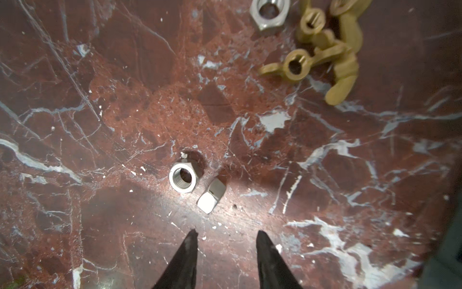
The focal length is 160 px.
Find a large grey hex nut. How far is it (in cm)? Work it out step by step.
Position in the image: (268, 26)
Edges: (251, 17), (286, 17)
Size in the image = 286 - 251 = 35 px
Actual size ~ 2.2 cm
Distance from the camera = focal length * actual size / size in the image = 160 * 2.2 / 35 = 10.1 cm
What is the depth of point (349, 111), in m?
0.113
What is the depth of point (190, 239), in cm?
8.4
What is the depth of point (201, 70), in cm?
12.7
